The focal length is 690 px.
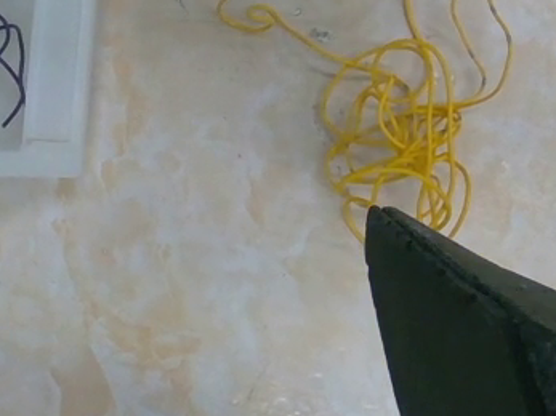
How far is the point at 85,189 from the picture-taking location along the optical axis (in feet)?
1.05

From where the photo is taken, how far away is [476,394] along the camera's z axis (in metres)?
0.10

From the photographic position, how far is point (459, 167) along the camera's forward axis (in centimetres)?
31.4

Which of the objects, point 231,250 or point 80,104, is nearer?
point 80,104

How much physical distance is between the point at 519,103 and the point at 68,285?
219 millimetres

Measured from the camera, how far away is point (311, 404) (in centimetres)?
32.8

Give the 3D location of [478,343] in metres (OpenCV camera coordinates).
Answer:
(0.027, 0.018, 0.103)

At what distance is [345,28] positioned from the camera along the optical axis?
0.31 metres

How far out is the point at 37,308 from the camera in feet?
1.07

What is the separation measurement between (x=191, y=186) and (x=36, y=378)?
122 millimetres

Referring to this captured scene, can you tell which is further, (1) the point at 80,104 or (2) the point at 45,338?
(2) the point at 45,338

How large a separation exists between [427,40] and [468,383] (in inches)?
8.94

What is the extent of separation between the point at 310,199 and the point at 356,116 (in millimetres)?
42

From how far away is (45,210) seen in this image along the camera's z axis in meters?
0.32

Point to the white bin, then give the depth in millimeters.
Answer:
(68, 42), 278 millimeters

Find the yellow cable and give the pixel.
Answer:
(393, 90)

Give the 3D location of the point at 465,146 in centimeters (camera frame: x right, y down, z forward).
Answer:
(7.9, -2.7, 31.3)

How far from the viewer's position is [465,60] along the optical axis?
309 millimetres

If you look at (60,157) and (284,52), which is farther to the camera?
(284,52)
